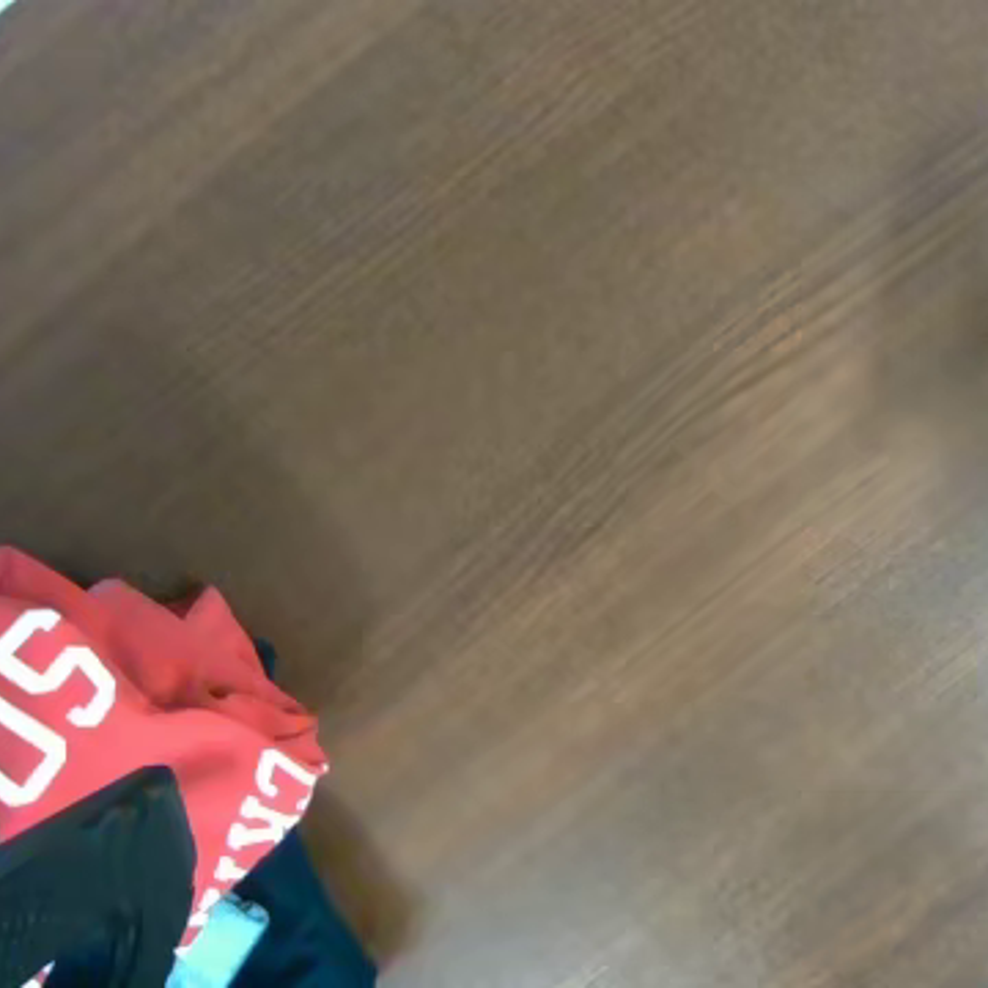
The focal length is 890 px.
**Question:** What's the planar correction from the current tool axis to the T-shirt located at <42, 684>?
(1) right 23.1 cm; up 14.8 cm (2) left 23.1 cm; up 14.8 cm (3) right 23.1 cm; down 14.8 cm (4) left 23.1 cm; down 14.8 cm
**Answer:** 4

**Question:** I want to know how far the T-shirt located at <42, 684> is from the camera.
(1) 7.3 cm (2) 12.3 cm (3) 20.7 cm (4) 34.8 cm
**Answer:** 4

